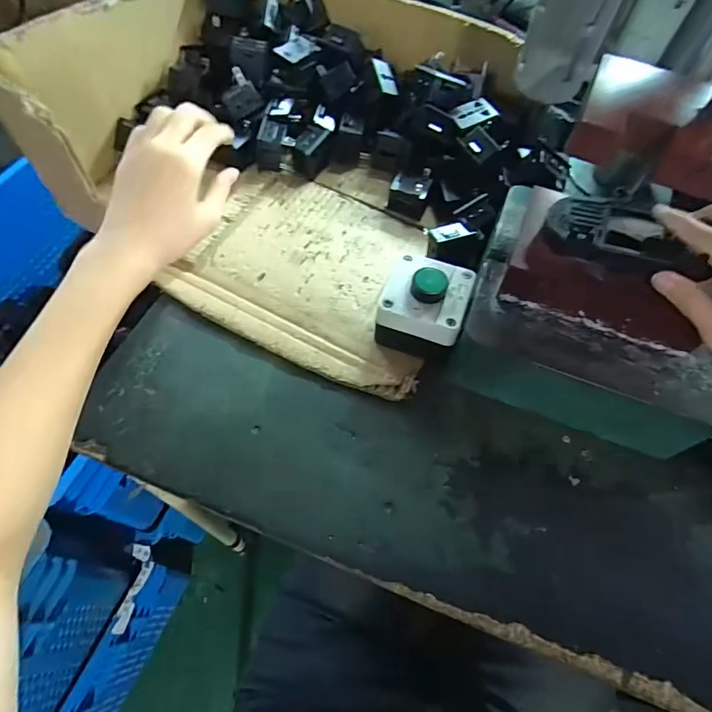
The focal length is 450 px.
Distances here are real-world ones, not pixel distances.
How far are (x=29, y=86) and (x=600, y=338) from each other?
0.501m

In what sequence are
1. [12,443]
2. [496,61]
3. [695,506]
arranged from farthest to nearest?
[496,61]
[695,506]
[12,443]

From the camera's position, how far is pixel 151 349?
377 mm

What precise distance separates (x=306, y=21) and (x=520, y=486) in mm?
526

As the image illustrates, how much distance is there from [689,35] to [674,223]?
15.6 cm

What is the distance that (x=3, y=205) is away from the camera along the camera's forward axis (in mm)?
660

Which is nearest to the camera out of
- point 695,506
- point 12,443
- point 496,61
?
point 12,443

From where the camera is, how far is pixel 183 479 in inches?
12.87

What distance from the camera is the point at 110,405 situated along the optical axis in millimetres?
347

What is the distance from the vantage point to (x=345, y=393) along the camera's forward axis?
369mm

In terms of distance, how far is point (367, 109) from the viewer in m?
0.492

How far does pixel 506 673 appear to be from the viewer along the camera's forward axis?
1.332 ft

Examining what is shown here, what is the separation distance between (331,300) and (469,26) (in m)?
0.318

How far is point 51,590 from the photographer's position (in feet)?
1.566

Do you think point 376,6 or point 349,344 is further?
point 376,6

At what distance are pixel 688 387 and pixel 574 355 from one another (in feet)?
0.261

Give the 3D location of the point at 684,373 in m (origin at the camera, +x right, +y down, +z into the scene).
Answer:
(0.238, 0.012, 0.323)

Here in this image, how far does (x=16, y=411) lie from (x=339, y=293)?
0.256 meters

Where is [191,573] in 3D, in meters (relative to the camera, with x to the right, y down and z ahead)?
(-0.347, 0.459, 0.941)

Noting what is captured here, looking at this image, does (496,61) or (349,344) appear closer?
(349,344)

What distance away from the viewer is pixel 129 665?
789 mm

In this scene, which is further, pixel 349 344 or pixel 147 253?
pixel 349 344

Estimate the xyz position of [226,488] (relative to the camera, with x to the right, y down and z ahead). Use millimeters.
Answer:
(-95, 97, 327)
